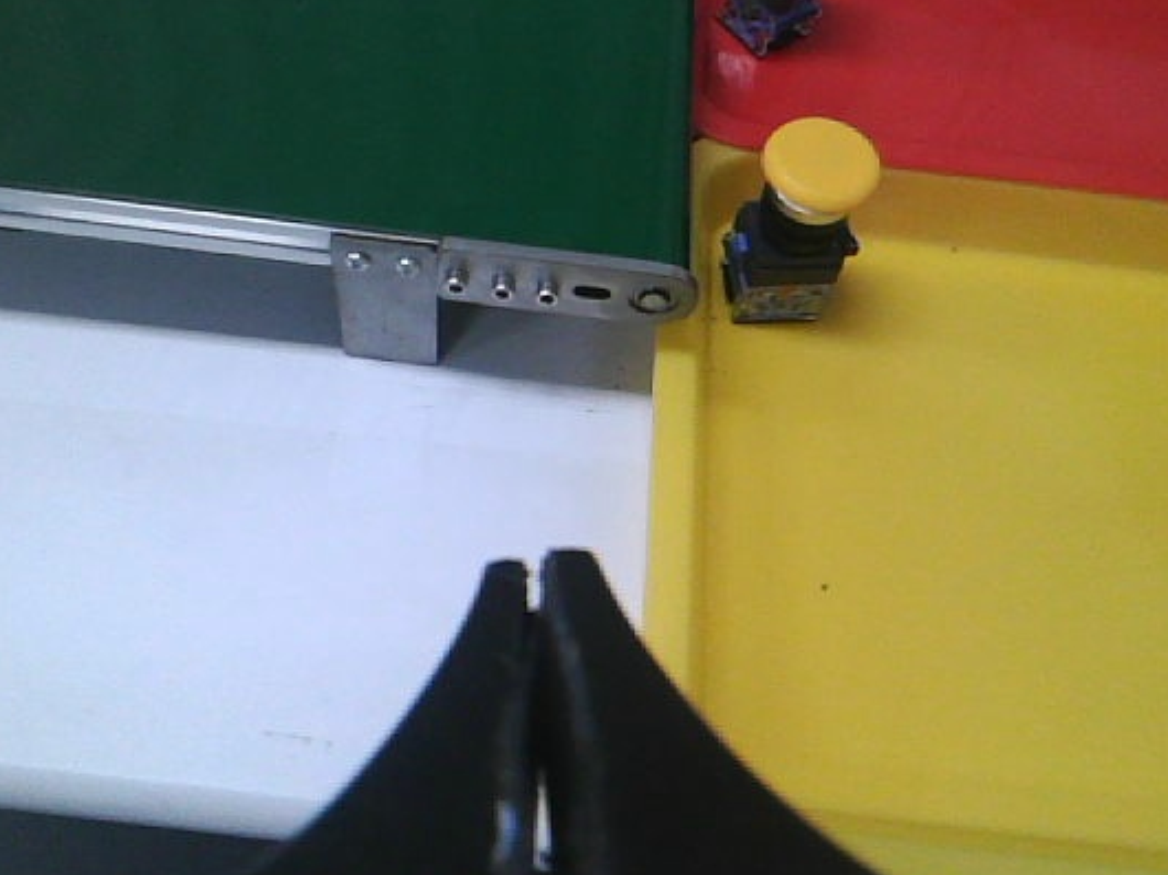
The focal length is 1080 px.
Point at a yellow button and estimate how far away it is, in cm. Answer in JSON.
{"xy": [820, 166], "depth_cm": 34.3}
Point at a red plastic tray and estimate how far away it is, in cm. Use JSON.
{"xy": [1017, 29], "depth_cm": 49.7}
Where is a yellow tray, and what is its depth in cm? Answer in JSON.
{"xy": [948, 578], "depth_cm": 35.2}
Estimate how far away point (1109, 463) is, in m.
0.380
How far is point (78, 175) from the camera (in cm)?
33.0
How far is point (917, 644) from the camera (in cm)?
34.0
